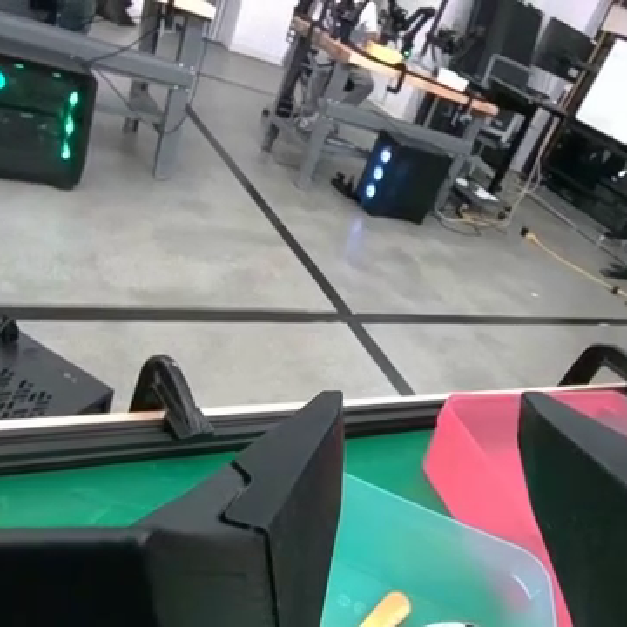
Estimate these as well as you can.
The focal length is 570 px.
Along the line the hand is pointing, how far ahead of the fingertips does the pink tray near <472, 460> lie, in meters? 0.27 meters.
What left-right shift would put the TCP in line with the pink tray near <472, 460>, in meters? Right 0.06 meters.
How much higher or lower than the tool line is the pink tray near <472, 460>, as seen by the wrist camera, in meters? Down 0.19 meters.
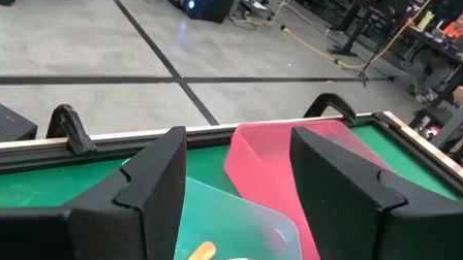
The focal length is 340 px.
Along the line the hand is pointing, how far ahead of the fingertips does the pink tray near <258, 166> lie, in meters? 0.26 meters.
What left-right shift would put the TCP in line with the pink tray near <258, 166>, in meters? Right 0.05 meters.
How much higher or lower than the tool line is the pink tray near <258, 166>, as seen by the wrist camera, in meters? Down 0.18 meters.
